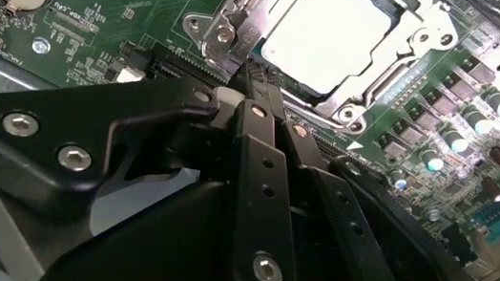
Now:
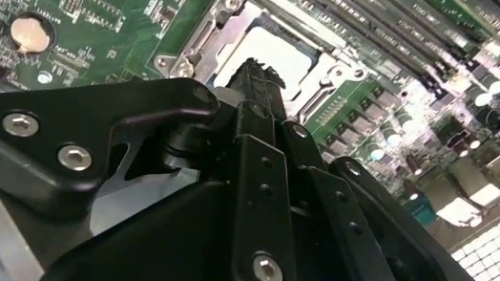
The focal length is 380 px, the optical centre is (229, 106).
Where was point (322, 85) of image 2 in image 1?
[399, 55]
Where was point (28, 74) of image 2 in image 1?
[19, 41]
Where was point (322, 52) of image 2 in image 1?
[404, 9]
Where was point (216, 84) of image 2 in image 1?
[263, 52]
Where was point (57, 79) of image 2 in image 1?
[57, 48]
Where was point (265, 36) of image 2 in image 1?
out of view
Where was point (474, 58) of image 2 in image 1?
out of view
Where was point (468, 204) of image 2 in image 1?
out of view
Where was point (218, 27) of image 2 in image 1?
out of view
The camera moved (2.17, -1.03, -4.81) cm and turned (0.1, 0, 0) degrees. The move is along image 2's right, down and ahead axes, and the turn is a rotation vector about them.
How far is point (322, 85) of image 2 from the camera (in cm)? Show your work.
Match in image 1: (399, 55)
Lens distortion: small
With the camera's turn undone = (399, 55) rotated by (-0.1, 0, 0) degrees = (399, 56)
Disparity in x = 399 - 322 = 77 px
Pixels from centre = 399 - 229 = 170 px
Depth = (focal length * move right - pixels from centre * move ahead) / disparity = (380 * 2.17 - 170 * (-4.81)) / 77 = (824.6 - (-817.7)) / 77 = 1642.3 / 77 = 21.3 cm
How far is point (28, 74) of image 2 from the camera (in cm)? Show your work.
Match in image 1: (19, 41)
Lens distortion: small
With the camera's turn undone = (19, 41) rotated by (-0.1, 0, 0) degrees = (19, 42)
Disparity in y = 42 - 74 = -32 px
Pixels from centre = 42 - 106 = -64 px
Depth = (focal length * move down - pixels from centre * move ahead) / disparity = (380 * (-1.03) - (-64) * (-4.81)) / (-32) = (-391.4 - 307.84) / (-32) = -699.24 / (-32) = 21.9 cm
